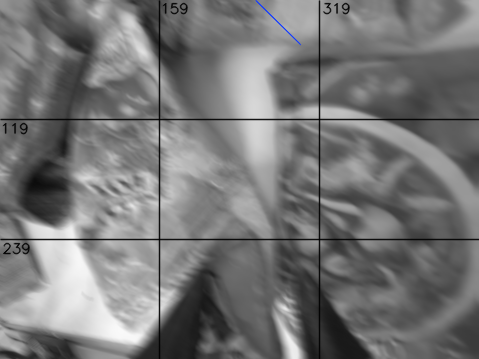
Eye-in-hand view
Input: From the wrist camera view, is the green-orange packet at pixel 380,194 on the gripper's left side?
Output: no
